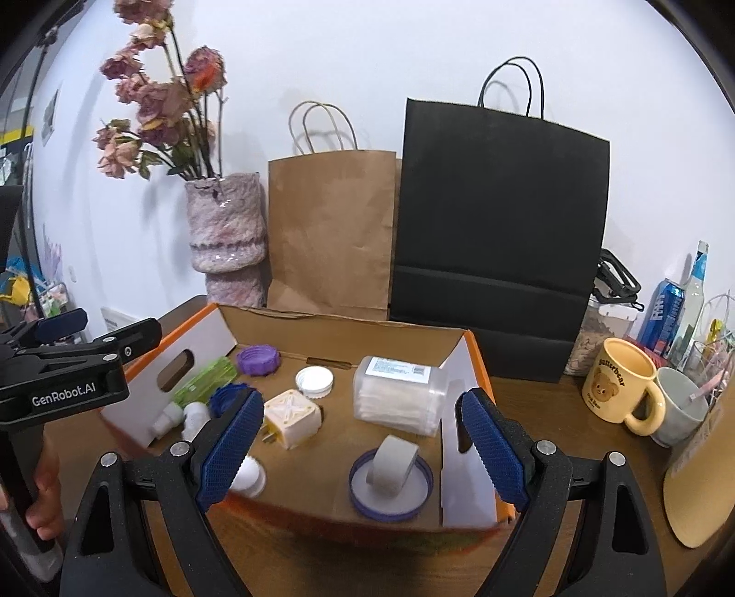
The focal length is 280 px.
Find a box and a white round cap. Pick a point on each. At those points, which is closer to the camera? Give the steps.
Box: at (304, 496), depth ≈ 18.8 cm
White round cap: at (315, 382), depth ≈ 29.5 cm
Comparison: 18.8 < 29.5
Closer to the camera: box
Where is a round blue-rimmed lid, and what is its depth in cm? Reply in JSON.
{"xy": [425, 469], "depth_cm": 20.9}
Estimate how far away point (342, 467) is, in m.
0.22
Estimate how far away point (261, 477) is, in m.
0.19
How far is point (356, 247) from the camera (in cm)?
36.5
